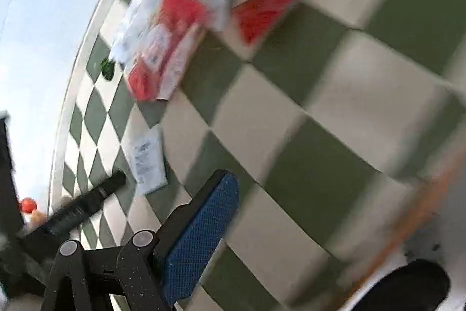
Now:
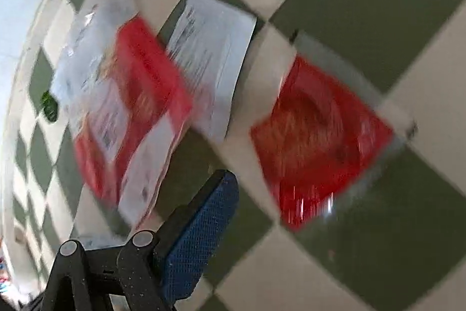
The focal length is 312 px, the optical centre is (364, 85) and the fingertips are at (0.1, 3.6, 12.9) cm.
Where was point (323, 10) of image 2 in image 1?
out of view
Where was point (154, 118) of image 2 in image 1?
[185, 31]
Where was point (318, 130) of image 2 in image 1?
[264, 1]
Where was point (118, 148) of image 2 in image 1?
[161, 58]
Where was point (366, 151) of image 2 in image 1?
[284, 3]
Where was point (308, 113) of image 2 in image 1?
out of view
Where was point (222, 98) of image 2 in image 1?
[224, 9]
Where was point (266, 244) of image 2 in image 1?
[240, 81]
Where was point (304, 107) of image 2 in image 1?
out of view
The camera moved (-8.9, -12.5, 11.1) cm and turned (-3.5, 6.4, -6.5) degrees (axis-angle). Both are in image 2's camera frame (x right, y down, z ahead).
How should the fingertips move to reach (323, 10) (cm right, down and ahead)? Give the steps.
Same point in image 1: out of view, so can't triangulate
Estimated depth ≈ 16.4 cm
Right of the camera = (x - centre x) * depth / focal length = (323 - 364) * 16.4 / 312 = -2.2 cm
Down from the camera = (y - centre y) * depth / focal length = (10 - 85) * 16.4 / 312 = -3.9 cm
From the fingertips = (right, down, depth) - fingertips = (-2.2, -3.9, 16.4) - (0.1, 3.6, 12.9) = (-2.3, -7.5, 3.5) cm
Between the fingers? no
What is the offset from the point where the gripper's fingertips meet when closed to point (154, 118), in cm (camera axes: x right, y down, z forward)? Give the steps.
Same point in image 1: (185, 31)
Lens distortion: too large to triangulate
Estimated depth ≈ 16.9 cm
Right of the camera ≈ -13.6 cm
Down from the camera ≈ 2.2 cm
From the fingertips = (right, down, depth) - fingertips = (-13.6, 2.2, 16.9) - (0.1, 3.6, 12.9) = (-13.7, -1.4, 4.0) cm
Between the fingers? no
